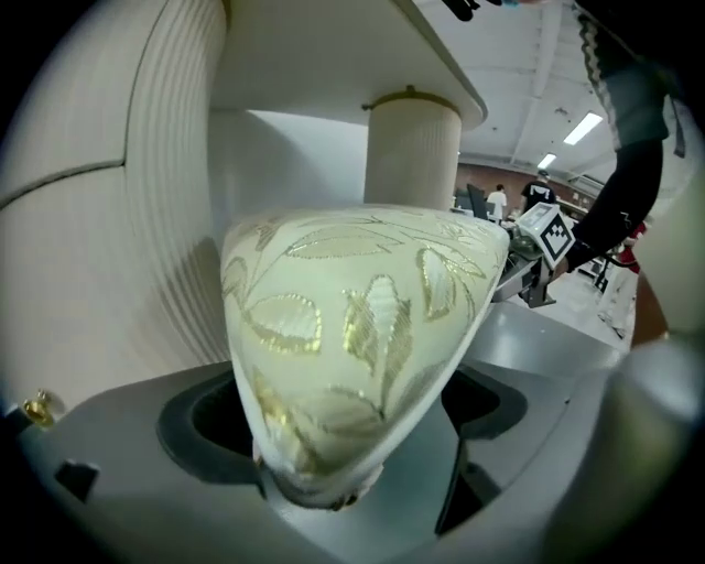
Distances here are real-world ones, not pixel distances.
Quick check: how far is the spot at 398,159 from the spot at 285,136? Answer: 444mm
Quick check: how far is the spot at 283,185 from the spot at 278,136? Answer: 188mm
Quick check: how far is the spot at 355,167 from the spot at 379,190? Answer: 494mm
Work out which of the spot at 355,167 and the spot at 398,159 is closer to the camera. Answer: the spot at 398,159
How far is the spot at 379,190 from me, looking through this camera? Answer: 425mm
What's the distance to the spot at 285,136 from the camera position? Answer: 474mm
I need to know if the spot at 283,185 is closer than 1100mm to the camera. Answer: yes
